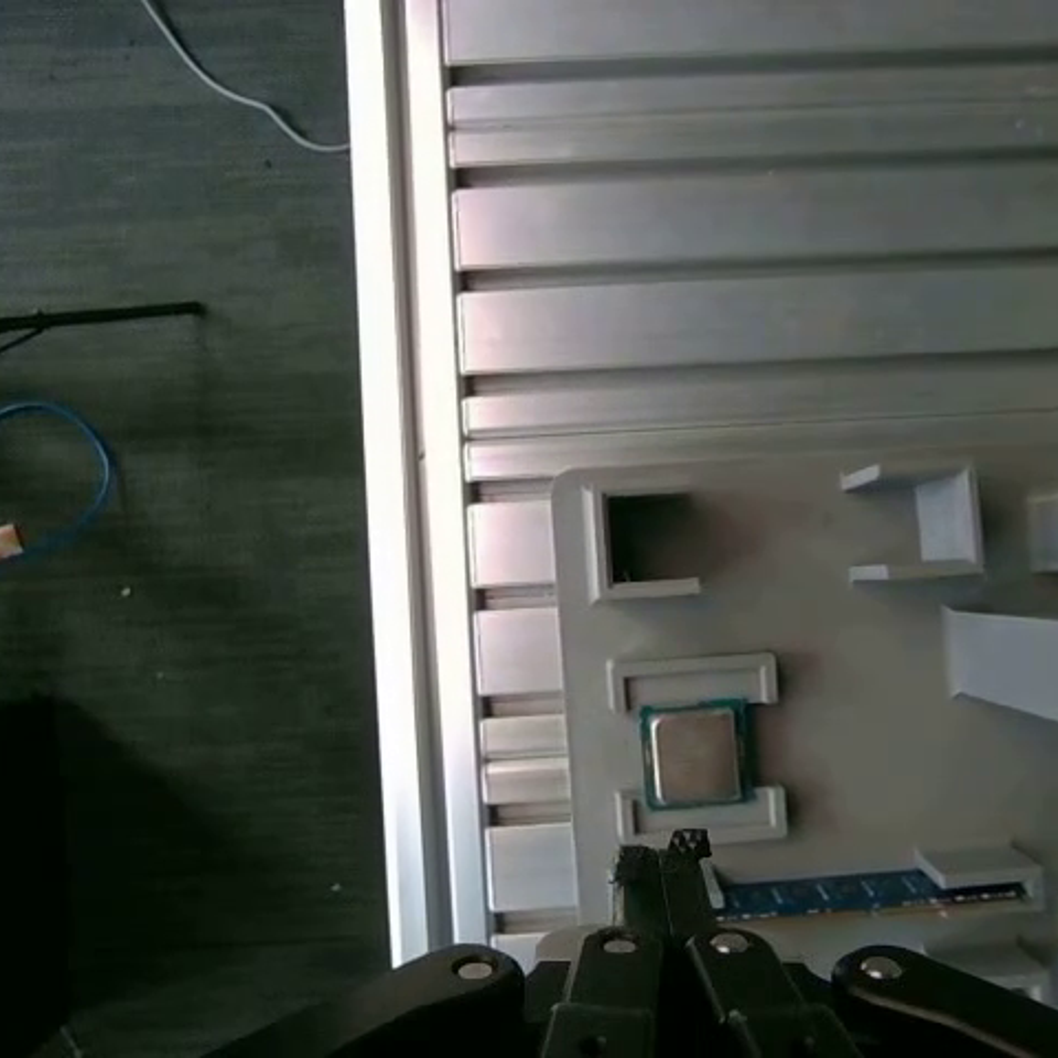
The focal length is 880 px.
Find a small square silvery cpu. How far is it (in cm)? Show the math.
Position in the image: (691, 743)
Edges: (645, 759), (746, 751)
Size in the image = sqrt((746 - 645)^2 + (759 - 751)^2) = 101 px
Real size ≈ 3.6 cm
Depth = focal length * real size / size in the image = 880 * 3.6 / 101 = 31.4 cm
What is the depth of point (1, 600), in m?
1.17
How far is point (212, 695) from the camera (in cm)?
116.2
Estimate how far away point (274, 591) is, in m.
1.17
